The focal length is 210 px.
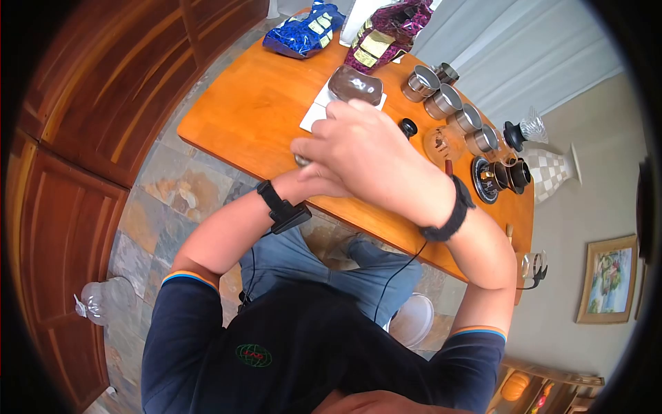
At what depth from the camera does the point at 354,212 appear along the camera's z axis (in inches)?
15.62

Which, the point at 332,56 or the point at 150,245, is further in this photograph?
the point at 150,245

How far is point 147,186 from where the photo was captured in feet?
2.95

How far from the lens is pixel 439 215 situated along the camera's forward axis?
0.18 metres

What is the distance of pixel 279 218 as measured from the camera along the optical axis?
30.6 centimetres

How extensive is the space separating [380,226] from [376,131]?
0.25m

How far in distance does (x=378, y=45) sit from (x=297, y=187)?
35.7cm

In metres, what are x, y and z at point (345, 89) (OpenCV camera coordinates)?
(0.032, -0.247, 0.384)

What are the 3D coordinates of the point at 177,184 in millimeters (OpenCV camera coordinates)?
(-856, -141, 957)

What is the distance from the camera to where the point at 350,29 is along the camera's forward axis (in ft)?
1.35

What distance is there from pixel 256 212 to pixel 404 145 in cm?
20.9

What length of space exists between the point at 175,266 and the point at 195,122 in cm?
27.6

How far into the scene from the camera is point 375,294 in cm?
56.4

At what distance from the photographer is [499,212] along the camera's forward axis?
51.8cm

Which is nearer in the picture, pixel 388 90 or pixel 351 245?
pixel 388 90

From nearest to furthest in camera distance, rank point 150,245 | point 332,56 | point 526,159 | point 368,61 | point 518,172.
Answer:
point 368,61, point 332,56, point 518,172, point 150,245, point 526,159

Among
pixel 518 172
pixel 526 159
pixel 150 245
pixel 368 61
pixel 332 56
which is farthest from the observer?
pixel 526 159

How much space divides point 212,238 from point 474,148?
65.8 cm

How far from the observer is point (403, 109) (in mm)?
473

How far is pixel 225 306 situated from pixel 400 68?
127.9 cm

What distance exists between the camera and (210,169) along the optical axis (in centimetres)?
101.3

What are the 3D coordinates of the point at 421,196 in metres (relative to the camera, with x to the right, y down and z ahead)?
(0.083, -0.012, 0.179)
